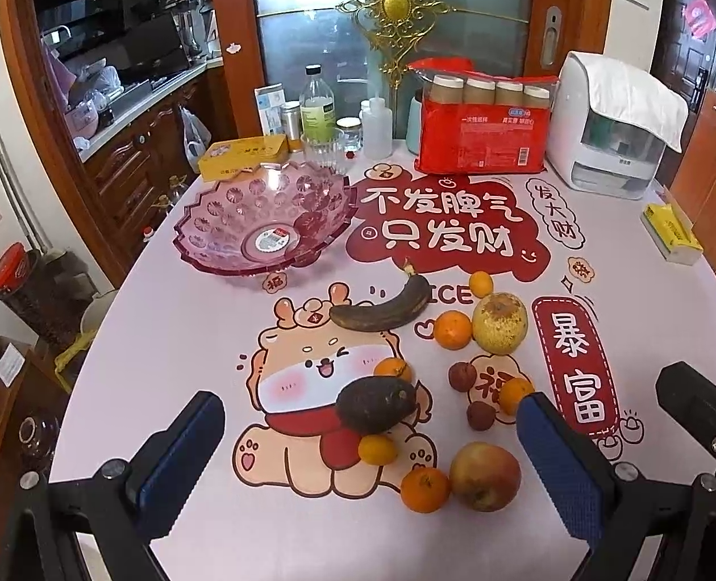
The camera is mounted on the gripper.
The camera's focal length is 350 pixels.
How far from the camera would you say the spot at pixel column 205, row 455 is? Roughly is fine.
The spot at pixel column 205, row 455 is at a depth of 0.09m.

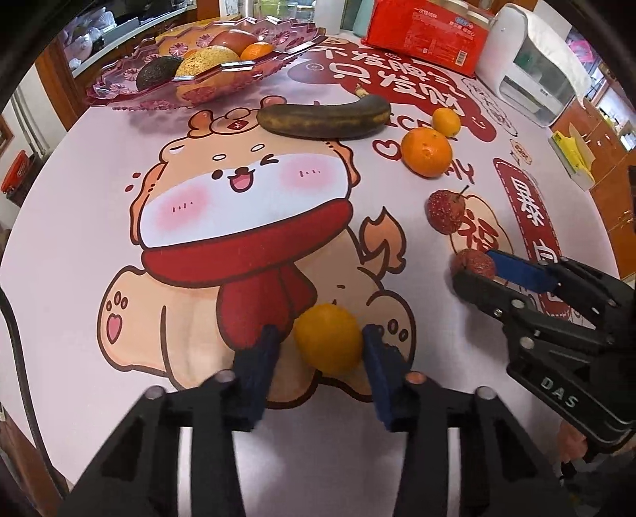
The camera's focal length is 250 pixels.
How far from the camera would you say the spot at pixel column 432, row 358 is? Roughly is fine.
The spot at pixel column 432, row 358 is at a depth of 0.13m.

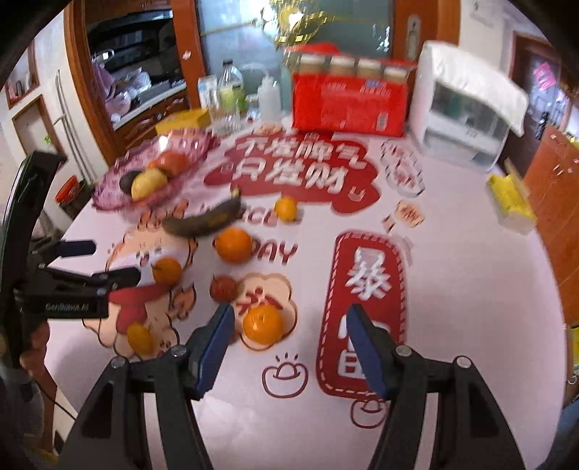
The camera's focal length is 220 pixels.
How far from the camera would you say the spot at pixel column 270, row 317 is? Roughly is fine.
The spot at pixel column 270, row 317 is at a depth of 0.20m.

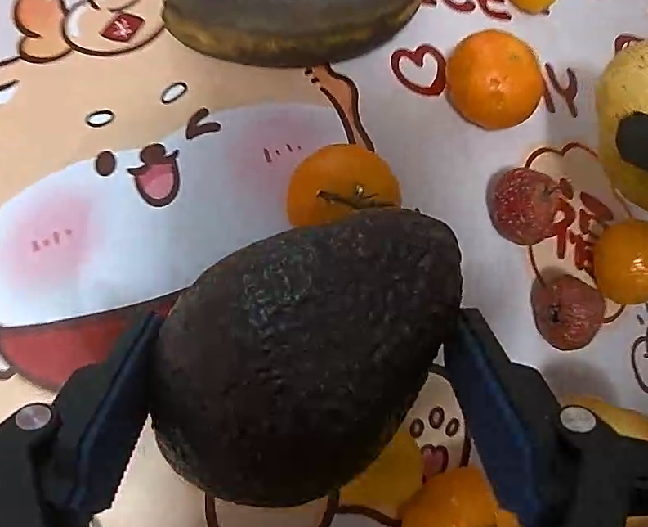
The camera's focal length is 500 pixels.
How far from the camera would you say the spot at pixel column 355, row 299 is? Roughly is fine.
The spot at pixel column 355, row 299 is at a depth of 0.09m.

